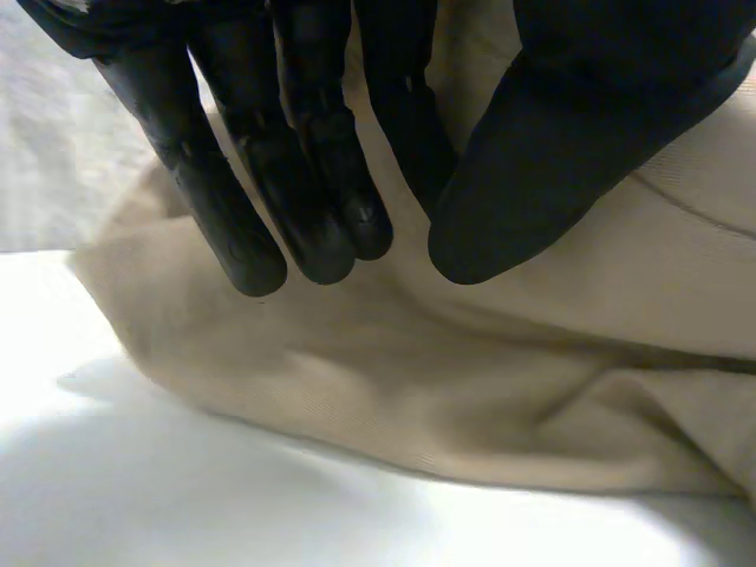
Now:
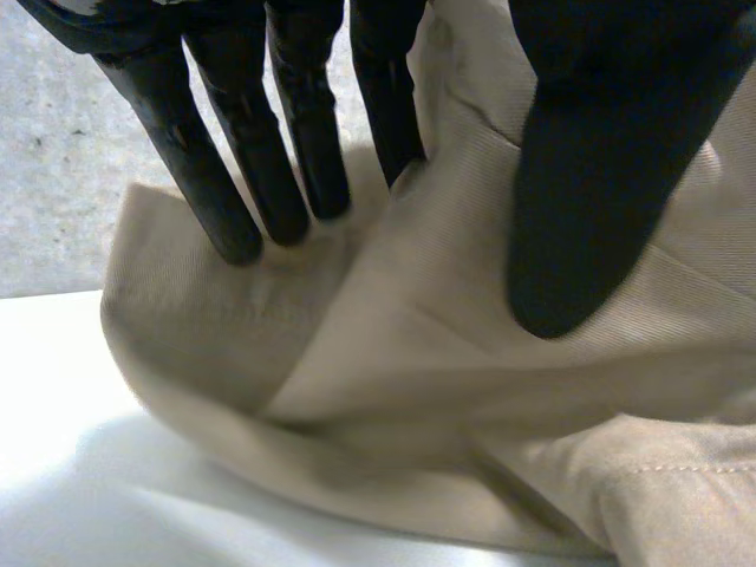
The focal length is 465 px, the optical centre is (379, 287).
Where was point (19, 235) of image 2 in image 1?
[103, 186]
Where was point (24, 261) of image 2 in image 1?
[108, 211]
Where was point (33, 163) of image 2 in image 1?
[112, 116]
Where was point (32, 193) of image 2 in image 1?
[112, 145]
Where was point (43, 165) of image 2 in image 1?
[120, 118]
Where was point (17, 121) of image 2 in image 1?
[96, 74]
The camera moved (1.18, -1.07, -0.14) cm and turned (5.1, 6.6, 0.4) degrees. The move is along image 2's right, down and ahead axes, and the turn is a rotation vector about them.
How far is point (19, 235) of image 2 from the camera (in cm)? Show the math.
In image 1: (103, 186)
Lens distortion: small
Without the rotation = (103, 186) rotated by (-5.1, -6.6, -0.4) degrees = (30, 225)
Parallax in x = 30 - 19 = 11 px
Pixels from centre = 30 - 379 = -349 px
Depth = (focal length × move right - pixels from centre × move ahead) / parallax = (465 × 1.18 - (-349) × (-0.14)) / 11 = (548.7 - 48.86) / 11 = 499.84 / 11 = 45.4 cm
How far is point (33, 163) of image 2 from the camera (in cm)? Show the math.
In image 1: (112, 116)
Lens distortion: small
Without the rotation = (112, 116) rotated by (-5.1, -6.6, -0.4) degrees = (44, 153)
Parallax in x = 44 - 33 = 11 px
Pixels from centre = 44 - 379 = -335 px
Depth = (focal length × move right - pixels from centre × move ahead) / parallax = (465 × 1.18 - (-335) × (-0.14)) / 11 = (548.7 - 46.9) / 11 = 501.8 / 11 = 45.6 cm
